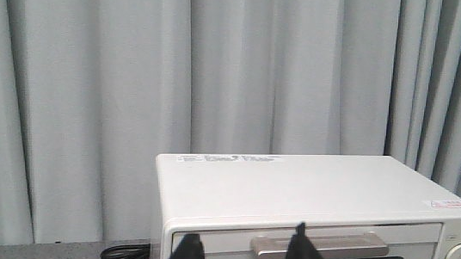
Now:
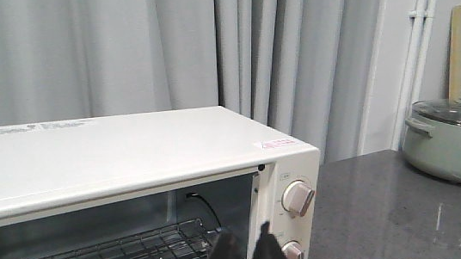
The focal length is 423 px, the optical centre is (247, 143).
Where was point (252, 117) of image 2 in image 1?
[416, 166]
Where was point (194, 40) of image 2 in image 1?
[370, 89]
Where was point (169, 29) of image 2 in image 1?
[348, 79]
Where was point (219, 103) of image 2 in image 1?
[385, 149]
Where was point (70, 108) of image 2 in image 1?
[257, 140]
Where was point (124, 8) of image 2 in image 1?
[313, 61]
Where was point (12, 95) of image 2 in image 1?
[217, 125]
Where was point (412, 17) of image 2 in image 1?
out of view
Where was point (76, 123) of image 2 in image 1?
[267, 158]
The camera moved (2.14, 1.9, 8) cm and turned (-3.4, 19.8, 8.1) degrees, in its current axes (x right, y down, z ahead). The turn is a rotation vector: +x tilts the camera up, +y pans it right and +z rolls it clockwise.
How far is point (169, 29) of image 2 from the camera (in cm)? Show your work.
In image 1: (348, 79)
Lens distortion: small
Corrected for the turn = (348, 79) rotated by (3.4, -19.8, -8.1) degrees = (189, 51)
Disparity in y = 51 - 29 = 22 px
Pixels from centre = 51 - 143 = -92 px
Depth = (focal length · move down - pixels from centre · move ahead) / disparity = (423 · 1.9 - (-92) · 8) / 22 = (803.7 - (-736)) / 22 = 1539.7 / 22 = 70.0 cm
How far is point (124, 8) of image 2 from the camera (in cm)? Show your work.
In image 1: (313, 61)
Lens distortion: small
Corrected for the turn = (313, 61) rotated by (3.4, -19.8, -8.1) degrees = (151, 35)
Disparity in x = 151 - 124 = 27 px
Pixels from centre = 151 - 247 = -96 px
Depth = (focal length · move right - pixels from centre · move ahead) / disparity = (423 · 2.14 - (-96) · 8) / 27 = (905.22 - (-768)) / 27 = 1673.22 / 27 = 62.0 cm
